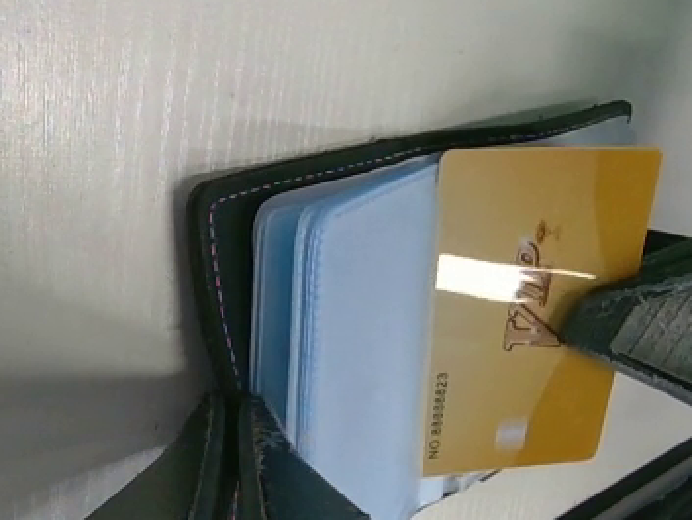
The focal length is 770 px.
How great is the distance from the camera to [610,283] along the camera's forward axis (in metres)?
0.20

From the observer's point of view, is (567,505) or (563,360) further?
(567,505)

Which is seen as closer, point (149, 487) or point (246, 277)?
point (149, 487)

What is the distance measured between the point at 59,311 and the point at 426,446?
0.341 feet

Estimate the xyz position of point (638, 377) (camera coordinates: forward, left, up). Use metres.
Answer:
(0.202, -0.073, -0.030)

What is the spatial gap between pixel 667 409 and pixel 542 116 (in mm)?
210

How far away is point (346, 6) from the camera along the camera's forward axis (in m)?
0.15

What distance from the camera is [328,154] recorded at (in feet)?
0.49

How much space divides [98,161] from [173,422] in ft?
0.17

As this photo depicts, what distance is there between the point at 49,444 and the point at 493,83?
0.428ft

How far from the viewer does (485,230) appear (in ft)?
0.59

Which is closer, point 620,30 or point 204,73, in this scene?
point 204,73

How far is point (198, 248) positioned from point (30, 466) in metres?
0.05

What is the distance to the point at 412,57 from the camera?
0.17m

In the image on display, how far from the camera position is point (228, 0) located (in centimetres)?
12.6

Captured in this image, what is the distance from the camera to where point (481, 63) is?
0.605 feet

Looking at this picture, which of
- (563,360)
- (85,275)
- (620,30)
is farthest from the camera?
(620,30)

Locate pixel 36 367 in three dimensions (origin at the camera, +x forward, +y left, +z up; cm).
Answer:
(11.4, 4.9, -1.7)

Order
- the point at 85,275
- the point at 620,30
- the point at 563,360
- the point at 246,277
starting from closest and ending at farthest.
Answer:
the point at 85,275 → the point at 246,277 → the point at 563,360 → the point at 620,30

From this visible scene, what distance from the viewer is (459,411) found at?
0.19 m

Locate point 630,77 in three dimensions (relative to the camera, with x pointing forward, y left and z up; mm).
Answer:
(244, -83, 54)

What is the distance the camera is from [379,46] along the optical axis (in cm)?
15.6
